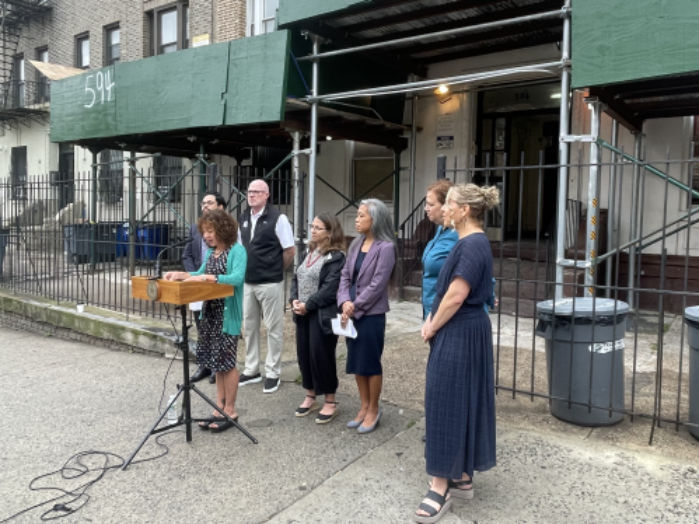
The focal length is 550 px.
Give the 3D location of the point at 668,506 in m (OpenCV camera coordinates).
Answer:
(1.76, 1.34, 3.04)

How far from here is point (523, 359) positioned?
596cm

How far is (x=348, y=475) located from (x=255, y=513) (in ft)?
2.10

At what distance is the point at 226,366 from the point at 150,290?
2.87 ft

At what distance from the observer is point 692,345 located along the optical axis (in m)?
3.73

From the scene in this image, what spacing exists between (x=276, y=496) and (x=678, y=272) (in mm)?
6787

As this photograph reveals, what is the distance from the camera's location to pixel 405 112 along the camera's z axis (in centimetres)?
1067

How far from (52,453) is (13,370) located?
2.95m

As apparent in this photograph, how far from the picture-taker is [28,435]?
14.6 feet

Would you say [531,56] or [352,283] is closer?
[352,283]

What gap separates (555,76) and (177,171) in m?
10.5

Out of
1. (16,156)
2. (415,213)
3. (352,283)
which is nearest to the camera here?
(352,283)

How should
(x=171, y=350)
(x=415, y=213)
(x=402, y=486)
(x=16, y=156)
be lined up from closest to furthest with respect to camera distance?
(x=402, y=486) < (x=171, y=350) < (x=415, y=213) < (x=16, y=156)

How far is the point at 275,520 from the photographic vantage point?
309 centimetres

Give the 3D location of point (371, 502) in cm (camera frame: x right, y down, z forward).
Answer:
(13, 136, 322)

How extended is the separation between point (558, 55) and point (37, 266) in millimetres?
9826

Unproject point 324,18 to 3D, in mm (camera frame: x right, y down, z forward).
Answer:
(-364, -3532, 7910)

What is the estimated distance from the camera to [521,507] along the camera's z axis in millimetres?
3104

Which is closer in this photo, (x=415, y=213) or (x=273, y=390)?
(x=273, y=390)

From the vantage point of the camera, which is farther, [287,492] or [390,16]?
[390,16]

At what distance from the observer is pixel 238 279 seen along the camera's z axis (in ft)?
13.6

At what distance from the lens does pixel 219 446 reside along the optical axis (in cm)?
403

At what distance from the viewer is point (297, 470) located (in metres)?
3.64
